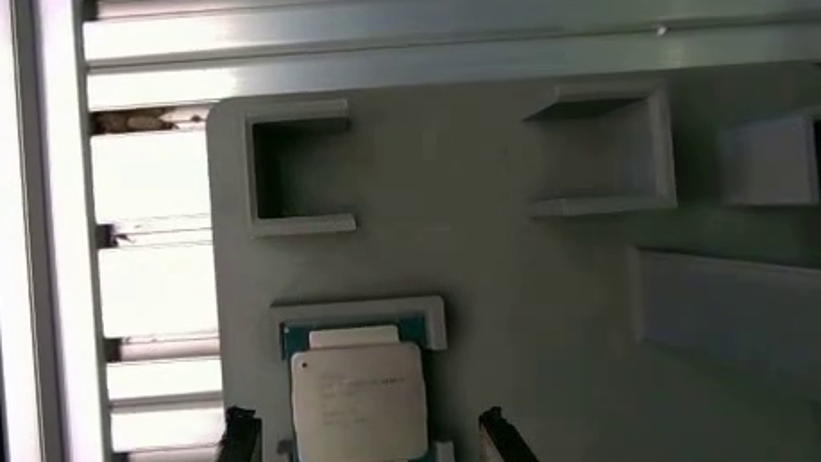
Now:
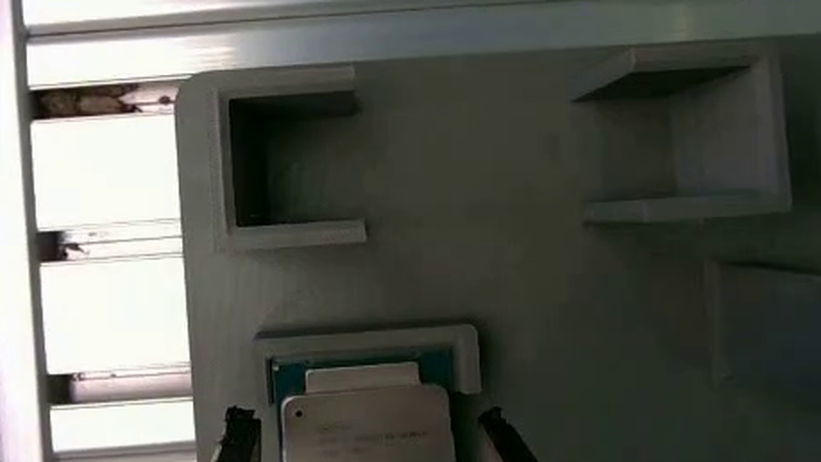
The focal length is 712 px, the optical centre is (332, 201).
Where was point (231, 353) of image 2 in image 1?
[251, 320]
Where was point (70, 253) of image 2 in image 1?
[120, 242]
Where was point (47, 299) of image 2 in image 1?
[103, 279]
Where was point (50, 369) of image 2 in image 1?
[106, 334]
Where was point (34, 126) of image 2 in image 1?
[93, 140]
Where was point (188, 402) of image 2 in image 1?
[217, 360]
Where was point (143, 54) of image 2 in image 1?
[180, 83]
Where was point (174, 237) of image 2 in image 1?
[205, 228]
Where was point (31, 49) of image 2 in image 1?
[90, 78]
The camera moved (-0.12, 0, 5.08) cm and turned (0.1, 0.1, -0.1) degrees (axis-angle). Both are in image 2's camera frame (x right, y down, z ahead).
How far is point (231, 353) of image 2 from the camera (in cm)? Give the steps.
Same point in image 1: (251, 320)
Lens distortion: small
Without the rotation = (251, 320) rotated by (-0.1, -0.1, 0.1) degrees = (250, 321)
Disparity in y = 321 - 353 = -32 px
Pixels from centre = 321 - 201 = 120 px
Depth = (focal length * move down - pixels from centre * move ahead) / disparity = (712 * 0 - 120 * 5.08) / (-32) = (0 - 609.6) / (-32) = -609.6 / (-32) = 19.1 cm
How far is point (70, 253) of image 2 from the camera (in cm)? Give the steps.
Same point in image 1: (120, 242)
Lens distortion: small
Without the rotation = (120, 242) rotated by (-0.1, -0.1, 0.1) degrees = (119, 243)
Disparity in x = 119 - 70 = 49 px
Pixels from centre = 119 - 332 = -213 px
Depth = (focal length * move right - pixels from centre * move ahead) / disparity = (712 * (-0.12) - (-213) * 5.08) / 49 = (-85.44 - (-1082.04)) / 49 = 996.6 / 49 = 20.3 cm
